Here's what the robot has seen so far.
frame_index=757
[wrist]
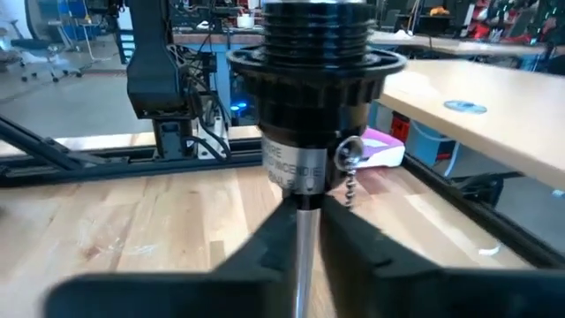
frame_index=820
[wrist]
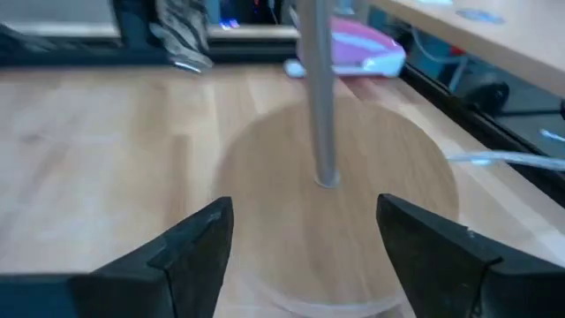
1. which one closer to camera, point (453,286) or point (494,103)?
Point (453,286)
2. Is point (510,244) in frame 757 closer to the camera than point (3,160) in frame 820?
No
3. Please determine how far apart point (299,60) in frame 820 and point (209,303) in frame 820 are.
Around 0.378 meters
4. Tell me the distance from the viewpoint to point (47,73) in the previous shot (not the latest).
Around 3.809 meters
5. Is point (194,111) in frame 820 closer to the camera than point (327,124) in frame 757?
No
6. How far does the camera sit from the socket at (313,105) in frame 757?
Around 0.082 meters
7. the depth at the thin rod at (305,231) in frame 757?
Around 0.105 meters
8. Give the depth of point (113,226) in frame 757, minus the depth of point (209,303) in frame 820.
0.244 meters
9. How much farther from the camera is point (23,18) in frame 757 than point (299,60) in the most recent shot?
3.256 meters
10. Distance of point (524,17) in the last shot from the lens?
Around 0.502 meters
